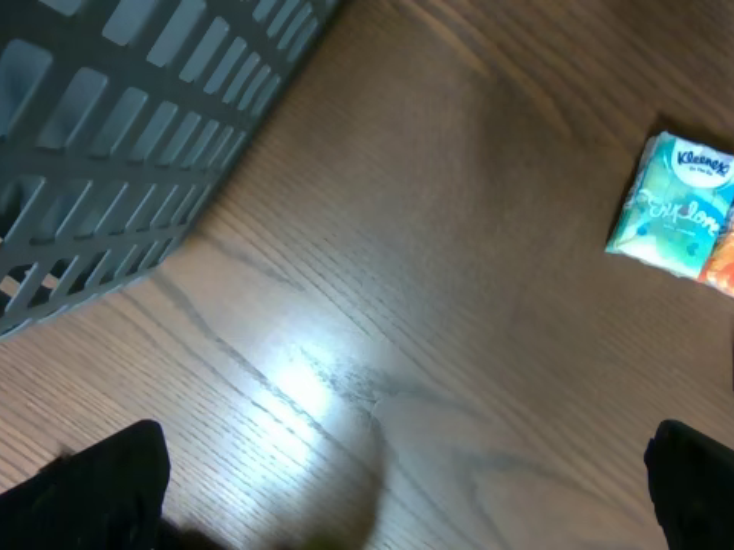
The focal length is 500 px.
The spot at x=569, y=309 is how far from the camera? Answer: Around 314 millimetres.
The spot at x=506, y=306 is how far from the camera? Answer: Around 319 millimetres.
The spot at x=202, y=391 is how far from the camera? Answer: Around 353 millimetres.
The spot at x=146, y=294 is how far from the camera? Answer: Around 352 millimetres.
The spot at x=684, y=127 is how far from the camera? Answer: Around 294 millimetres.
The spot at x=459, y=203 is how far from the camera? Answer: Around 317 millimetres.
